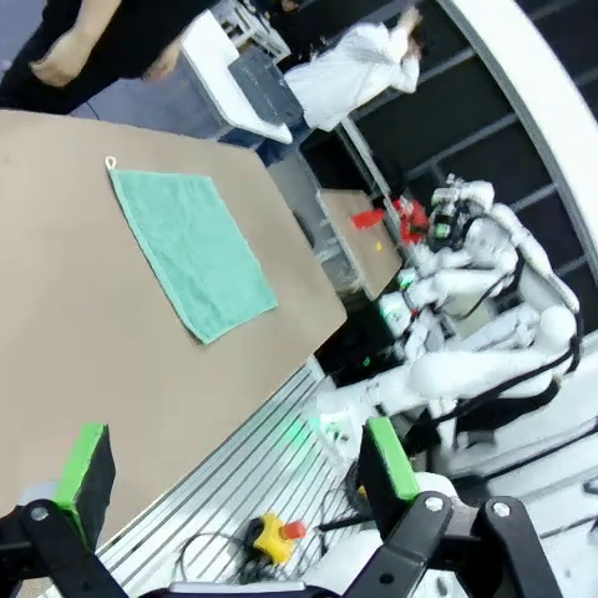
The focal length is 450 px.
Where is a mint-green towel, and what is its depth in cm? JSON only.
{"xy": [208, 270], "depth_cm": 82.4}
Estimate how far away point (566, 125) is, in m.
3.161
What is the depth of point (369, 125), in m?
4.140
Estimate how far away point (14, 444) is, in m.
0.406
